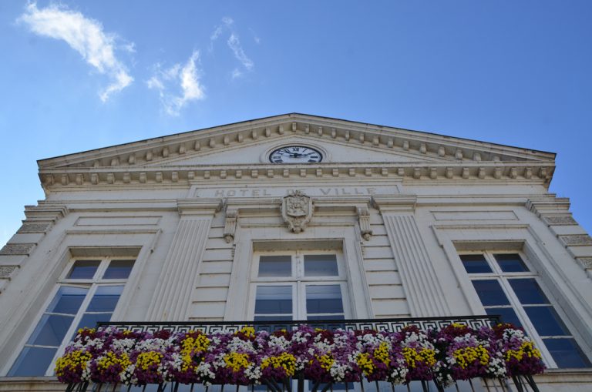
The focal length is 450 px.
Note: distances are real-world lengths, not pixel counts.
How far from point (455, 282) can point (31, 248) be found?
809 cm

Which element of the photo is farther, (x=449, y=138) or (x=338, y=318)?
(x=449, y=138)

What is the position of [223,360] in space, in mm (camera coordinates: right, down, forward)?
(-879, 2011, 5523)

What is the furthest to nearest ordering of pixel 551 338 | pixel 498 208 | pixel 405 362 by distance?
pixel 498 208
pixel 551 338
pixel 405 362

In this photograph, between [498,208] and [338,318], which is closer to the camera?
[338,318]

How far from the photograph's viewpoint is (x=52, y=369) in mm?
7012

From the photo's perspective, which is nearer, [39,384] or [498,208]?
[39,384]

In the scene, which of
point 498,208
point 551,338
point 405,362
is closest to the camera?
point 405,362

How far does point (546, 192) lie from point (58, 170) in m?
11.4

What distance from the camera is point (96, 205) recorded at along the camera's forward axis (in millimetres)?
10125

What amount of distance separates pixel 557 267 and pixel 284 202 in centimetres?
537

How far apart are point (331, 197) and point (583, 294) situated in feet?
16.1

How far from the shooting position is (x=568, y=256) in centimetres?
857

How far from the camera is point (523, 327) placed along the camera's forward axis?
7488mm

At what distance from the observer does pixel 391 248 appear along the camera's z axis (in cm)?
873

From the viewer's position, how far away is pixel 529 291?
836 cm

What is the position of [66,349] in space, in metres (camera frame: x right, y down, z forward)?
(-2.97, 1.99, 5.87)

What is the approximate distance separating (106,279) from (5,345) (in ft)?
6.44

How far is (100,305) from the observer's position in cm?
816

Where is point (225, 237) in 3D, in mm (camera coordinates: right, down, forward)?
(-1400, 826, 8992)

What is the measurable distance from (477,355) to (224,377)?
3089mm

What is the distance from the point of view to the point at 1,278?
818cm

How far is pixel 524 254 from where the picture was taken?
29.8 feet
